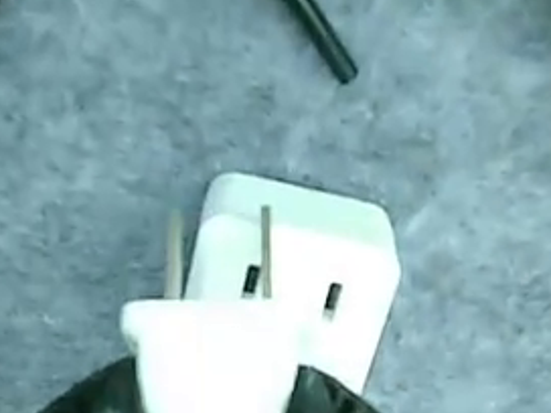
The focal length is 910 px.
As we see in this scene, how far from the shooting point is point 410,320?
0.501 ft

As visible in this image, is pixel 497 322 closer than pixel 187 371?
No

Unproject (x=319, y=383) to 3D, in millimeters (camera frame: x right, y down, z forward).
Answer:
(6, 24, 123)

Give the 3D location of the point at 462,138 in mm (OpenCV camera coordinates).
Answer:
(28, -10, 138)

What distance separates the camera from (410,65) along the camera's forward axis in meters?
0.132

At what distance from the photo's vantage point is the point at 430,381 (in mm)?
158

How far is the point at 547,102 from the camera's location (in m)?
0.135

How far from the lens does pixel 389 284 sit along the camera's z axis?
131 millimetres

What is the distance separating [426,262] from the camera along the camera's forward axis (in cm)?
14.7

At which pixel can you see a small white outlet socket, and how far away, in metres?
(312, 254), 0.129 metres

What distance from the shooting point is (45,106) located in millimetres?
134

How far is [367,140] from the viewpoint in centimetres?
13.8

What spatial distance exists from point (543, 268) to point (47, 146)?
0.081 metres

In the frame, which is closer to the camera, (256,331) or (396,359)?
(256,331)

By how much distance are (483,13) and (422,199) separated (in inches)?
1.17

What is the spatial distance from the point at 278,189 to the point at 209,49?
2.3 cm

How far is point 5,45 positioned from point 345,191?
0.179 feet

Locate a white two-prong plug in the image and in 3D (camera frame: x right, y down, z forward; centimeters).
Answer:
(205,349), at (-0.9, 1.9, 12.0)
